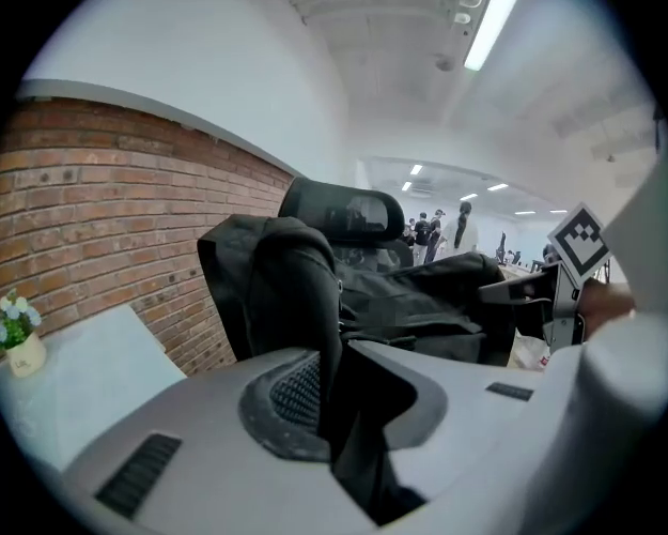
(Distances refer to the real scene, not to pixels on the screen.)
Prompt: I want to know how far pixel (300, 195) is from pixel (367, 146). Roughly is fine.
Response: 233 cm

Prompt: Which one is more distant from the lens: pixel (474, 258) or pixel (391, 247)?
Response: Pixel (391, 247)

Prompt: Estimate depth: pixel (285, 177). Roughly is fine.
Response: 116 cm

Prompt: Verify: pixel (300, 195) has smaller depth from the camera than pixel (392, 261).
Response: Yes

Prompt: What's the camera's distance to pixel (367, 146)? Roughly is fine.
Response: 196 cm

